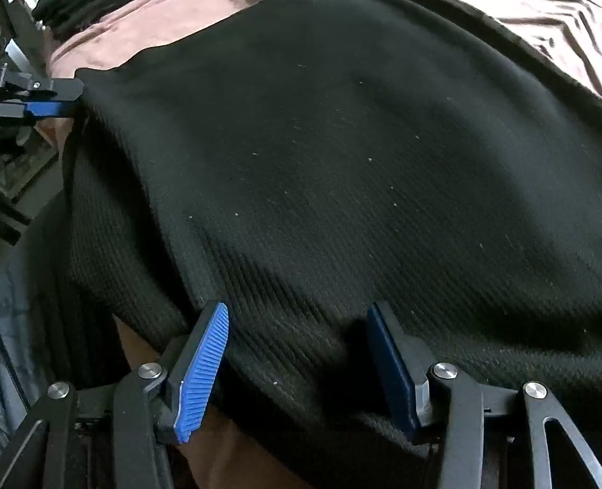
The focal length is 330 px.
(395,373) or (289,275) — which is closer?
(395,373)

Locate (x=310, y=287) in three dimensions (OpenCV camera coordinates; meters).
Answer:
(0.003, 0.015, 0.114)

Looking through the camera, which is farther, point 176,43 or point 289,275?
point 176,43

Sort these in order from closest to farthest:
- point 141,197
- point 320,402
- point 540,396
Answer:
point 540,396 → point 320,402 → point 141,197

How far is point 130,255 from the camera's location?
0.411 ft

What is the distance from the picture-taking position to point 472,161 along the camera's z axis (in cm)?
12.6

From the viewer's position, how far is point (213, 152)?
0.148 meters

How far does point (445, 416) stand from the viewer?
63 mm

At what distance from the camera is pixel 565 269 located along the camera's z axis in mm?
98

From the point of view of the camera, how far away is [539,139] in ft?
0.417

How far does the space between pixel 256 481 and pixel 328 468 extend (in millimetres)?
30

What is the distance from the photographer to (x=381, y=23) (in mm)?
178

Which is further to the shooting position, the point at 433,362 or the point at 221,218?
the point at 221,218

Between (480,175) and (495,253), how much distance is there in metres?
0.035

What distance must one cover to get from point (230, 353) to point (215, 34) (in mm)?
219

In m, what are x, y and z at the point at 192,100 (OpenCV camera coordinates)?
(-0.061, -0.080, 0.167)

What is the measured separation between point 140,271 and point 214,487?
9.0 cm

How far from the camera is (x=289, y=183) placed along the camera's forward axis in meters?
0.136

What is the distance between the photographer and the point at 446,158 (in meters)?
0.129

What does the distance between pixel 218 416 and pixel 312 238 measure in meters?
0.075

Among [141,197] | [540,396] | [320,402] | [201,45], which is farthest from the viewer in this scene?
[201,45]

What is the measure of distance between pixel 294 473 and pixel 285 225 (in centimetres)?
9.3

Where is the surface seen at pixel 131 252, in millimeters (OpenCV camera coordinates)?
(-70, 4, 126)
